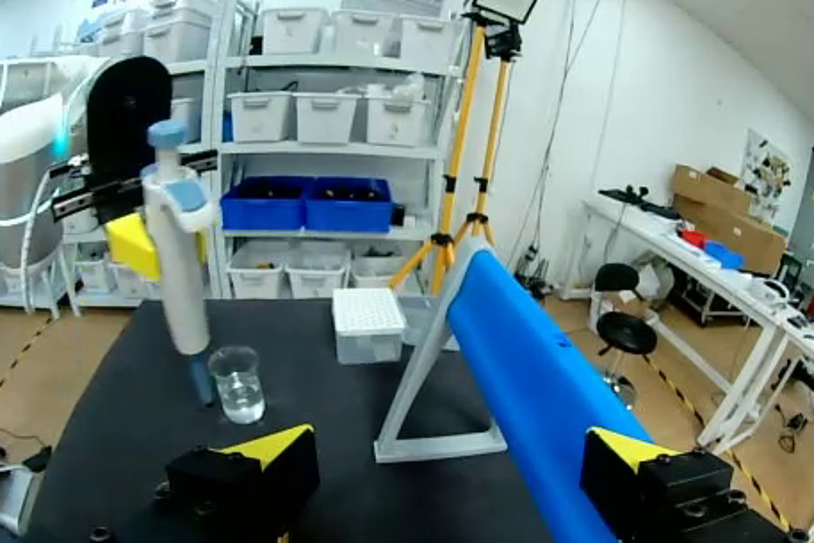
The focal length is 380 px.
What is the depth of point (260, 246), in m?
1.98
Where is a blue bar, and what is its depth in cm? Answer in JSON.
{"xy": [535, 401], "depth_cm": 19.1}
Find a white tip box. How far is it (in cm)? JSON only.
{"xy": [369, 321], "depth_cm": 55.5}
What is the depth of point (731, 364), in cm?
218.9
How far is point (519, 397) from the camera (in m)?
0.20
